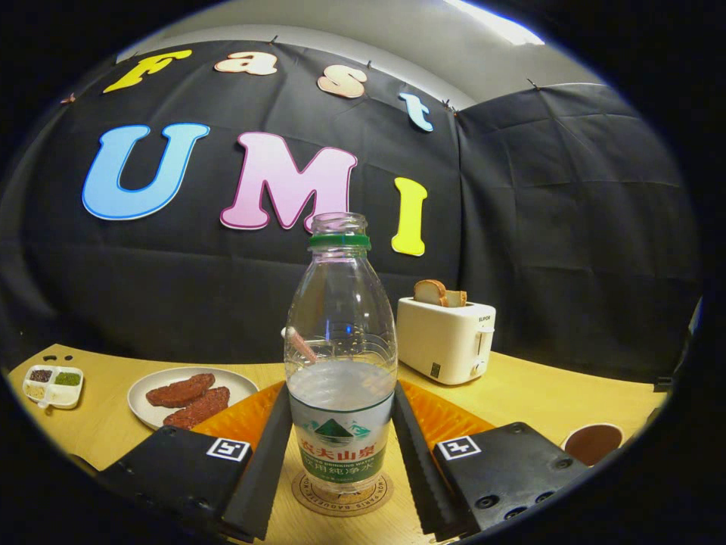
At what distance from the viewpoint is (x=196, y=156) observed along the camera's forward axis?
1.340 ft

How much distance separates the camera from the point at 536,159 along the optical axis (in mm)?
798

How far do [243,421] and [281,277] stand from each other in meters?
0.471

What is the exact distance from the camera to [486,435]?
2.56 inches

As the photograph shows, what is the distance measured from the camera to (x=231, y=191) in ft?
1.526

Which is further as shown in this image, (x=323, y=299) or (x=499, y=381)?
(x=499, y=381)

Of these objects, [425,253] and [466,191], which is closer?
[425,253]

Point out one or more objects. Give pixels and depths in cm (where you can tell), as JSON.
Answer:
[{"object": "cup", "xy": [593, 442]}, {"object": "white plate", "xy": [142, 401]}, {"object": "wooden table", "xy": [537, 393], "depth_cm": 31.7}, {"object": "clear plastic bottle", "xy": [340, 356]}, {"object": "round cork coaster", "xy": [342, 493]}, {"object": "small divided condiment dish", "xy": [54, 384]}]

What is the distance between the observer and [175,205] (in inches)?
15.40

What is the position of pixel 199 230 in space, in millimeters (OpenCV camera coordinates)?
(-335, -104, 426)

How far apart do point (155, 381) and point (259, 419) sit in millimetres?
341

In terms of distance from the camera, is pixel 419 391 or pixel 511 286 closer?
pixel 419 391

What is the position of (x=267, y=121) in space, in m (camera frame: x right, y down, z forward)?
(-0.244, -0.466, 0.506)

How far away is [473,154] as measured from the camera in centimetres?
103.9

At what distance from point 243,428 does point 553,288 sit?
103.0 cm

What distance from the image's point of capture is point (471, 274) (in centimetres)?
101.9

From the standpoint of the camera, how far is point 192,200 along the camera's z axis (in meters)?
0.414

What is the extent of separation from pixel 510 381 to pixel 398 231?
57.8 cm
